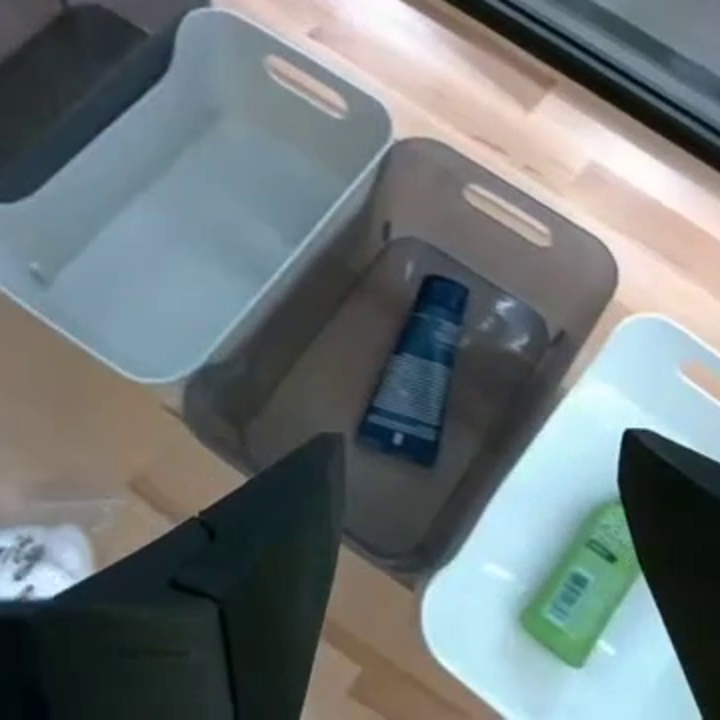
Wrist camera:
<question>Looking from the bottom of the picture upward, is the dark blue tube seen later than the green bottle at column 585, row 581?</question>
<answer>Yes</answer>
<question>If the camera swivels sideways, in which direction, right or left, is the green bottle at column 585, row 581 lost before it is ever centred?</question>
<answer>Left</answer>
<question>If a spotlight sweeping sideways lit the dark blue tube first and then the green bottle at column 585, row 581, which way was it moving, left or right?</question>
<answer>Right</answer>
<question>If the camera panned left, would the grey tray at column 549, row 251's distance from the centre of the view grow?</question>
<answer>Yes</answer>
